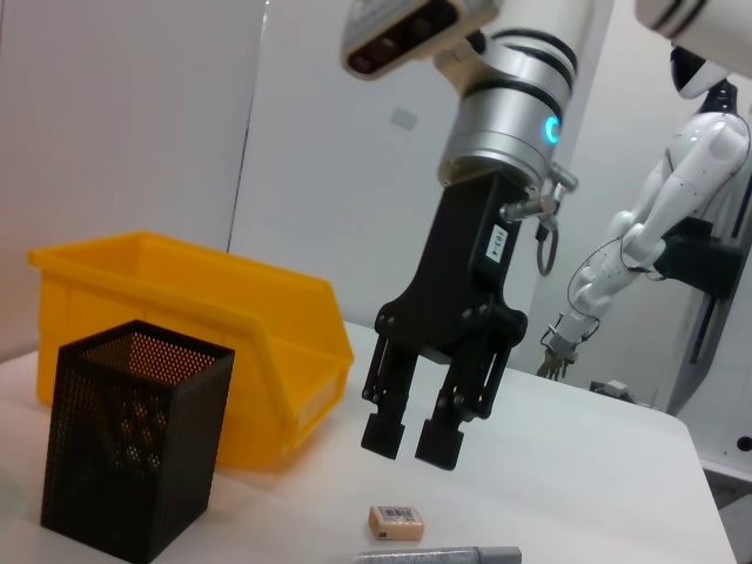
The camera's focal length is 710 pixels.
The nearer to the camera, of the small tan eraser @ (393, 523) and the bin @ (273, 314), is the small tan eraser.
